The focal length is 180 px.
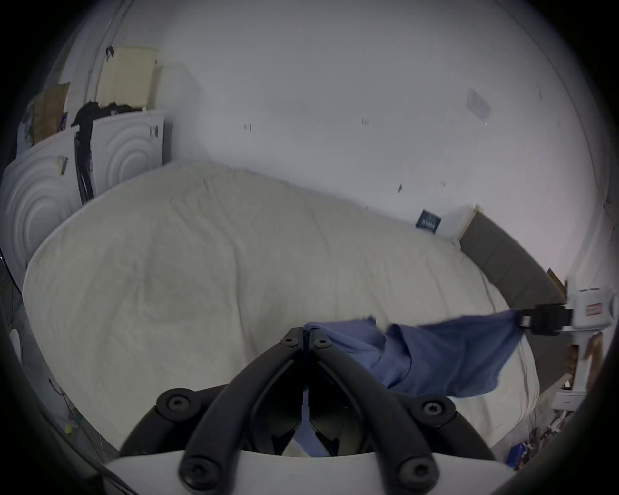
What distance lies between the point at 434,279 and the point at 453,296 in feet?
0.326

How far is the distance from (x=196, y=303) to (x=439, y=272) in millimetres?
809

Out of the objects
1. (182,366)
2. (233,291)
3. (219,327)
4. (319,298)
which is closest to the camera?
(182,366)

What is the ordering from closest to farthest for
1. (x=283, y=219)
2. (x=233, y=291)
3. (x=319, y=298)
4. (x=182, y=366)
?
(x=182, y=366), (x=233, y=291), (x=319, y=298), (x=283, y=219)

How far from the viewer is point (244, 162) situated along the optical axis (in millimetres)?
1012

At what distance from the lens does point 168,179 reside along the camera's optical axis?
62.1cm

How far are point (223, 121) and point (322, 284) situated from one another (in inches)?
44.04

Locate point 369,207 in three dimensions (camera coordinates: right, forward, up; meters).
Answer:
(0.374, 1.084, 0.257)

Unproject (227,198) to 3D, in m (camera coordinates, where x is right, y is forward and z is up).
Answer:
(-0.301, 0.618, 0.183)

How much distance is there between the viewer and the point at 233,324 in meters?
0.279

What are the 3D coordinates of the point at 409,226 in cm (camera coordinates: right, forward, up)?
(59.7, 99.4, 13.4)

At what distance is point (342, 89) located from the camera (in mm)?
729

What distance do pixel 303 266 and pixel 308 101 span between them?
2.977 ft

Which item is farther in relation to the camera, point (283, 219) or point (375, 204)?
point (375, 204)

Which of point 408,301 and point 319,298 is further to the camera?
point 408,301

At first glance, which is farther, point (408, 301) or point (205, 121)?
point (205, 121)

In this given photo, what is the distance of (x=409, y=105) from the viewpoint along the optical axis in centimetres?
71.5

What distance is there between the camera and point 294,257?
1.522 ft

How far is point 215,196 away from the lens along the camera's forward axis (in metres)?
0.607

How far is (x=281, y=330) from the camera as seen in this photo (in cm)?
29.6

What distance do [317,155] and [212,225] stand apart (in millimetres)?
741

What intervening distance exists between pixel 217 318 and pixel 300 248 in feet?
0.940

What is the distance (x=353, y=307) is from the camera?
38.5 centimetres
